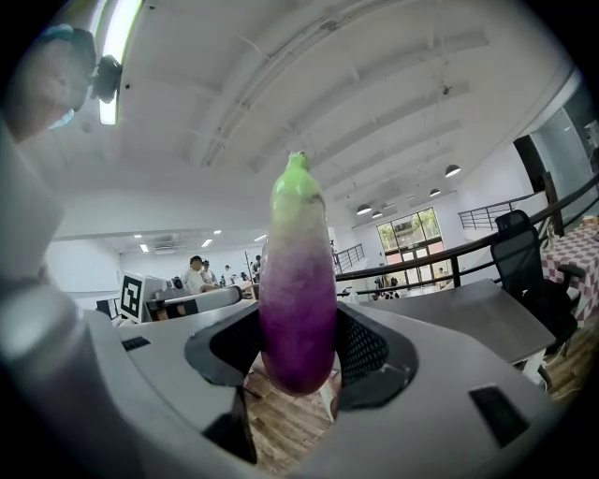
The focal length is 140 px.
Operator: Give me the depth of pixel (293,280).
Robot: Approximately 7.3 cm.
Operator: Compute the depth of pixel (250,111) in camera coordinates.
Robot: Approximately 175.8 cm.
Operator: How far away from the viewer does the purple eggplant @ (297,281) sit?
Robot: Approximately 7.3 cm.
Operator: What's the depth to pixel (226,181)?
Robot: Approximately 293.2 cm.
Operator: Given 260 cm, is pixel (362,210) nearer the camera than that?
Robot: No.
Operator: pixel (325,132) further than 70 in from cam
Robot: Yes.
